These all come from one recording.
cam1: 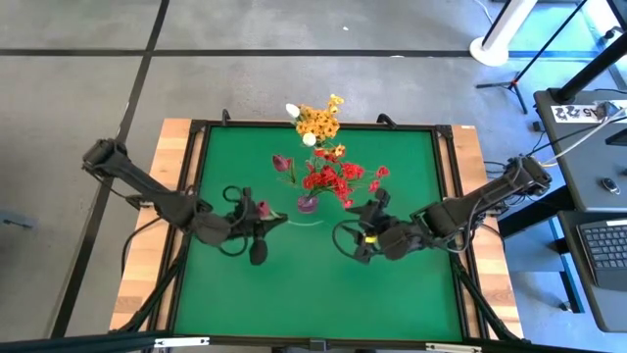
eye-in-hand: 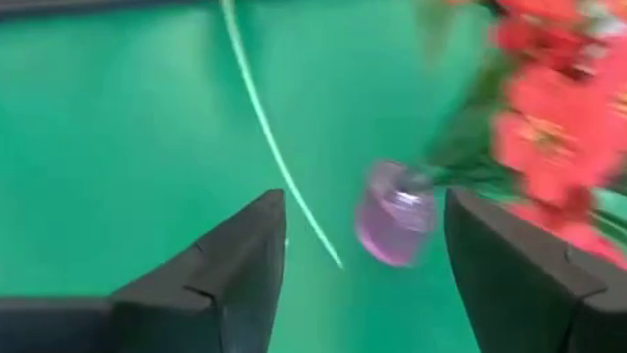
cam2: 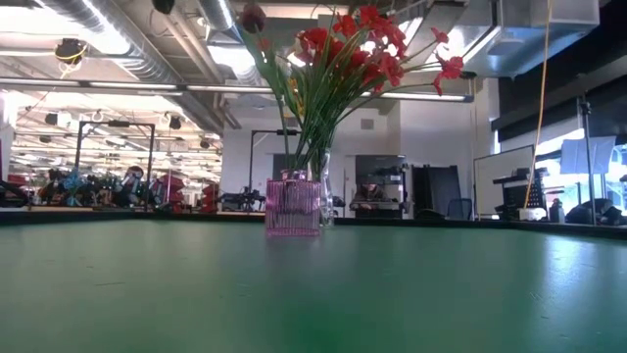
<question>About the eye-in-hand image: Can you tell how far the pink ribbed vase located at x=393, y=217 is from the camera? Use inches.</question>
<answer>13.0 in.</answer>
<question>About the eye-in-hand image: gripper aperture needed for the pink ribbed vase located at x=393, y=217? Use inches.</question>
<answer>2.6 in.</answer>
